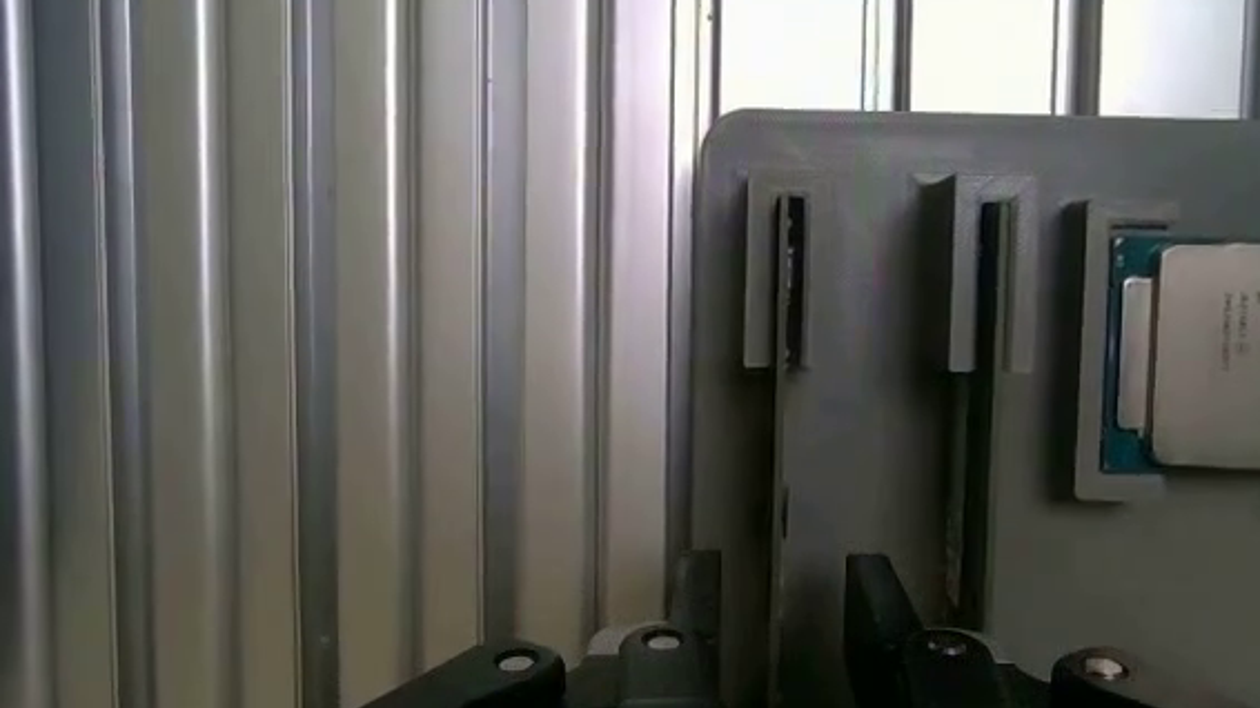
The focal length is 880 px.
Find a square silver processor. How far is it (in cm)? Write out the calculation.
Position in the image: (1254, 346)
Endpoints: (1248, 467), (1259, 245)
Size in the image = √((1259 − 1248)² + (467 − 245)²) = 222 px
Actual size ≈ 4.2 cm
Depth = focal length × actual size ÷ size in the image = 880 × 4.2 ÷ 222 = 16.6 cm
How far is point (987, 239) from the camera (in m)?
0.156
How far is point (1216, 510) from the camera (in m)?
0.178
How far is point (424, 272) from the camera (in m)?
0.187
